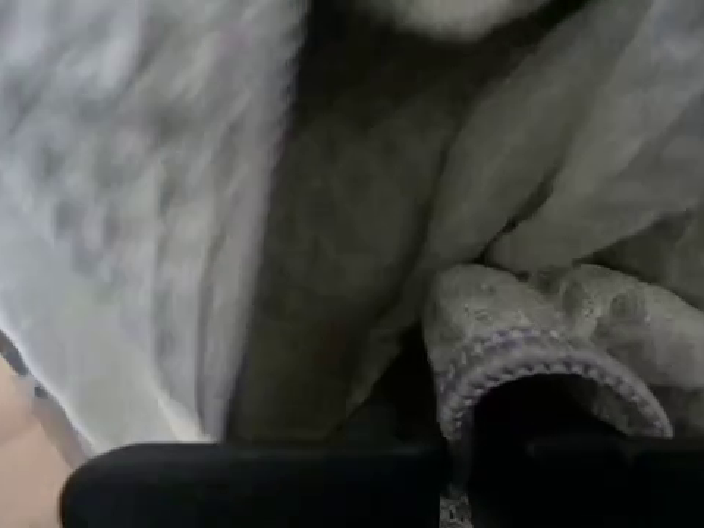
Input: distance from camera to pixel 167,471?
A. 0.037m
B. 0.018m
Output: A
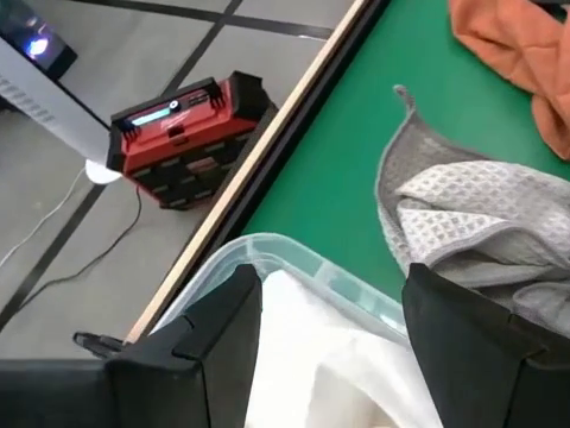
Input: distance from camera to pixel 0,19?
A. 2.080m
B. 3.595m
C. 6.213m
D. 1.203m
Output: A
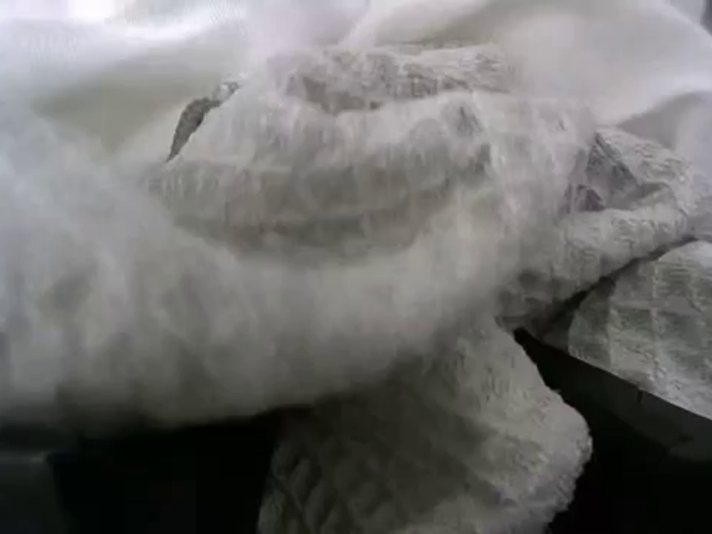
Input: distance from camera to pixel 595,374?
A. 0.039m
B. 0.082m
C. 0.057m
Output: B
